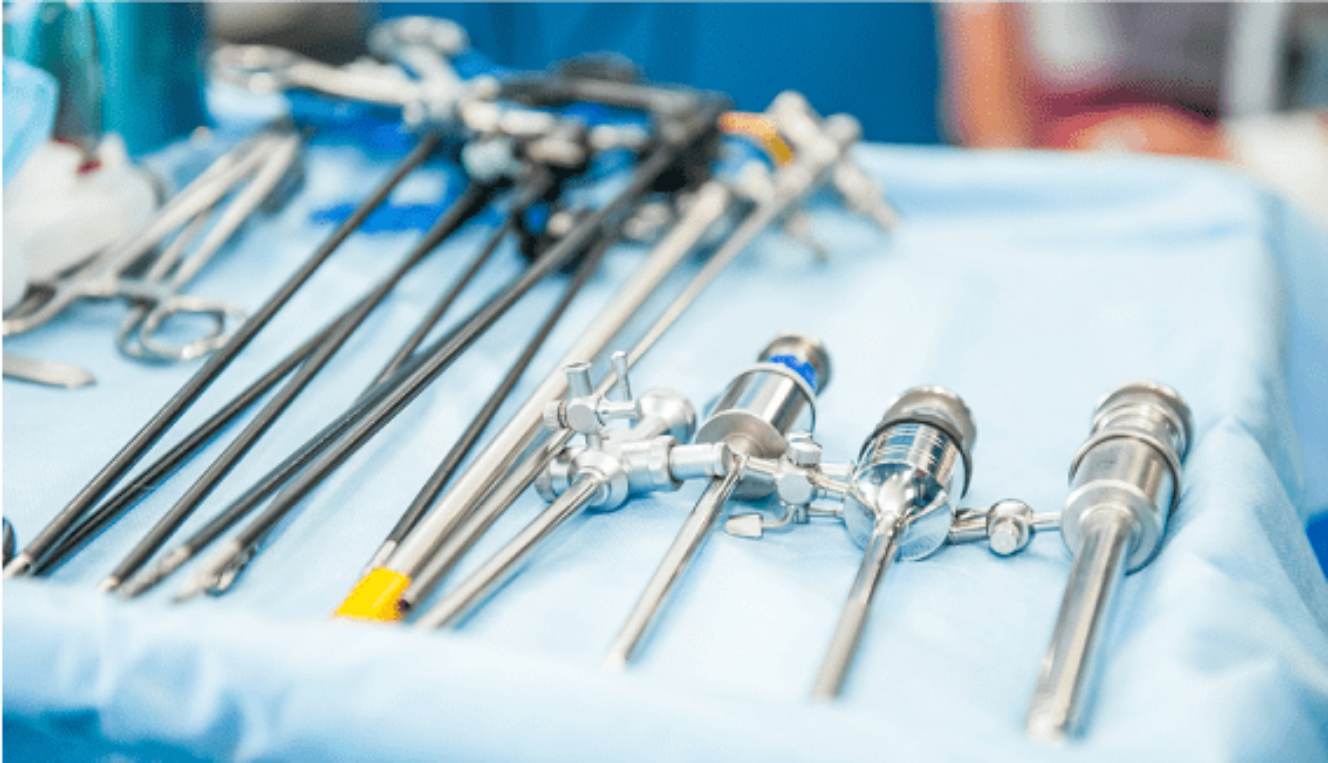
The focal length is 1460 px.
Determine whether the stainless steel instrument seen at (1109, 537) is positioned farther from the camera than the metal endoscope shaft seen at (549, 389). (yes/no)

No.

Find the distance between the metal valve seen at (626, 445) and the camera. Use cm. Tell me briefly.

From the lens, the metal valve seen at (626, 445) is about 46.4 cm away.

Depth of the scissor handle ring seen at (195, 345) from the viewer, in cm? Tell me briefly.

The distance from the camera to the scissor handle ring seen at (195, 345) is 54.7 cm.

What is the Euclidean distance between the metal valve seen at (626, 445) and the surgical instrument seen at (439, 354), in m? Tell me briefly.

The metal valve seen at (626, 445) and the surgical instrument seen at (439, 354) are 0.094 m apart.

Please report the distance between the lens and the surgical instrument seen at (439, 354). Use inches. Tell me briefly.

The range from the camera to the surgical instrument seen at (439, 354) is 20.5 in.

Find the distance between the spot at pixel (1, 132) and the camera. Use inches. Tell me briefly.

The spot at pixel (1, 132) lies at roughly 21.2 in from the camera.

